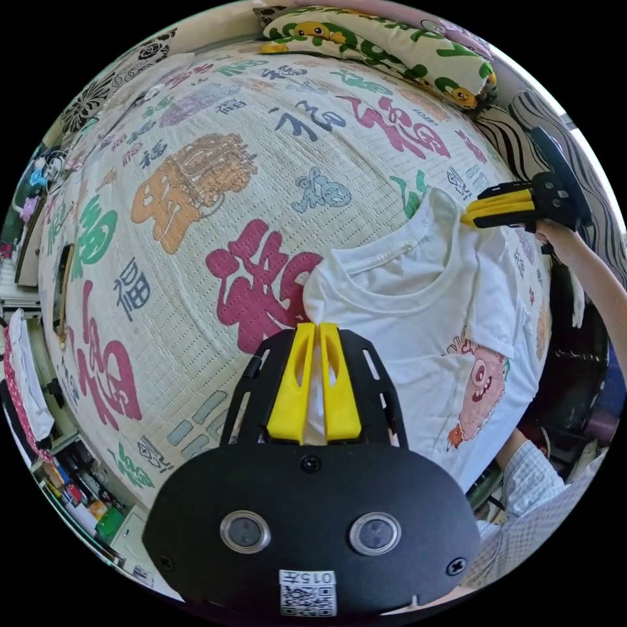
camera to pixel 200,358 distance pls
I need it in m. around 0.167 metres
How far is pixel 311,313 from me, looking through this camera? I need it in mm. around 175 millimetres
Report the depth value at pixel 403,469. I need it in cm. around 4.2 centimetres
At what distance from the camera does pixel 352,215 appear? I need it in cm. around 18.4 centimetres
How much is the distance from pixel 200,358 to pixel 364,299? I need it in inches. around 7.2 inches
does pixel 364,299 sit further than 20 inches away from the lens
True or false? false
